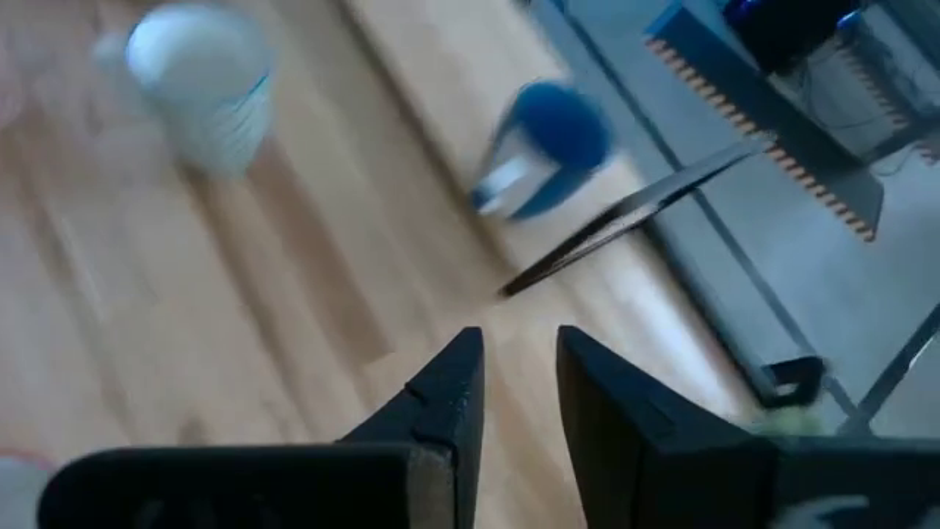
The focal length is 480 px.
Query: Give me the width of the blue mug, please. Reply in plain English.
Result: Best guess: 0.074 m.
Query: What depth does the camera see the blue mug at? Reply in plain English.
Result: Roughly 0.370 m.
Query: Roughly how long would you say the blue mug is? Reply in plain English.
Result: I'd put the blue mug at 0.115 m.
